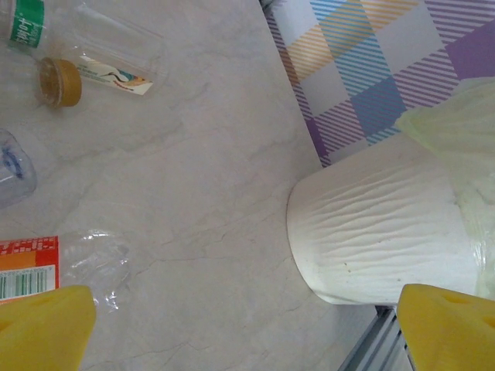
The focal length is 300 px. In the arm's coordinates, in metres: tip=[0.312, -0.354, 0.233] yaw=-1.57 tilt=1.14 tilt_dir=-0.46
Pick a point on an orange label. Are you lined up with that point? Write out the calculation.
Orange label: at (28, 260)
Spot straight below the gripper: (48, 330)
Offset right in the picture: about -0.036 m
Offset up in the picture: about 0.034 m
Picture right, in the arm's axes = (cos(yaw), sin(yaw)) = (cos(-1.57), sin(-1.57)) = (0.001, -1.000)
Picture up, in the arm's axes = (-sin(yaw), cos(yaw)) = (1.000, 0.001)
Move = offset right * picture right + offset up * picture up = -0.036 * (0.001, -1.000) + 0.034 * (1.000, 0.001) = (0.034, 0.036) m
New position = tip + move = (0.312, -0.354) + (0.034, 0.036) = (0.346, -0.318) m
Distance to move = sqrt(0.034^2 + 0.036^2) = 0.050 m
Lined up (within 0.02 m)? 0.050 >= 0.02, so no
